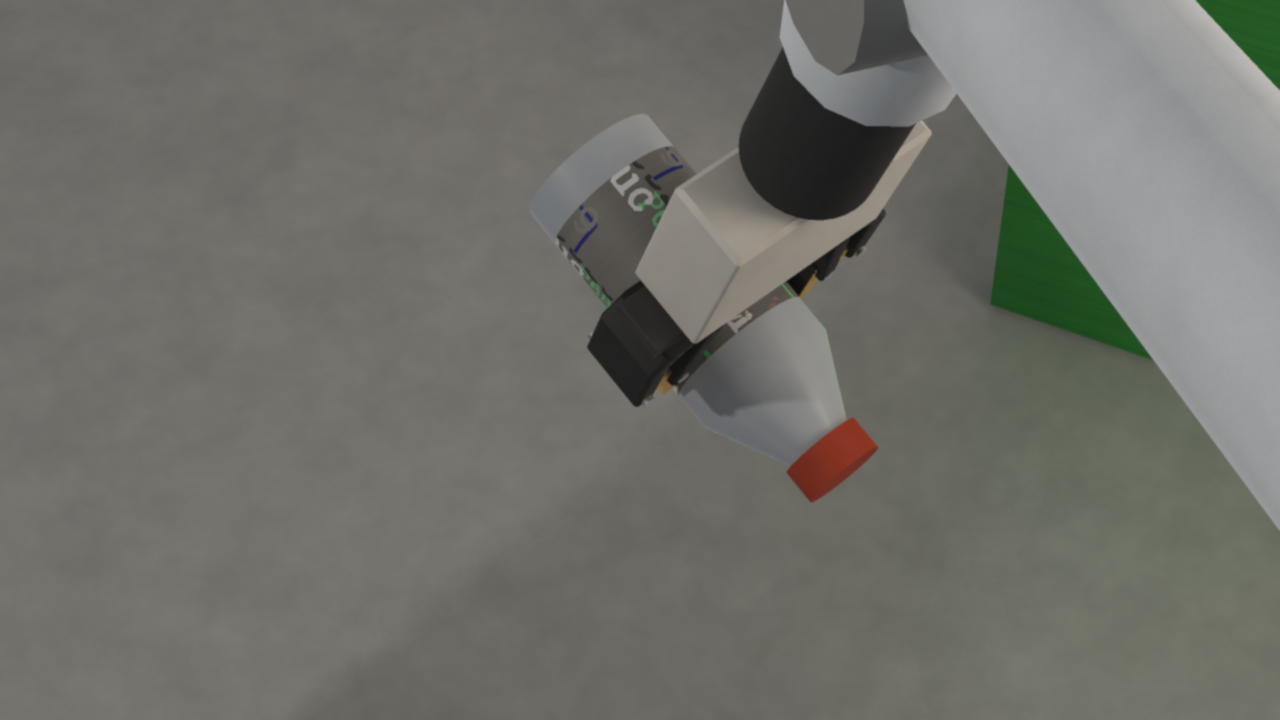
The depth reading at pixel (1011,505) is two hundred sixteen centimetres.
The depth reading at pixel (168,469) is two hundred nineteen centimetres.
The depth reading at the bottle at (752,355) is eighty-six centimetres.
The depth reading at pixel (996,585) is two hundred ten centimetres.
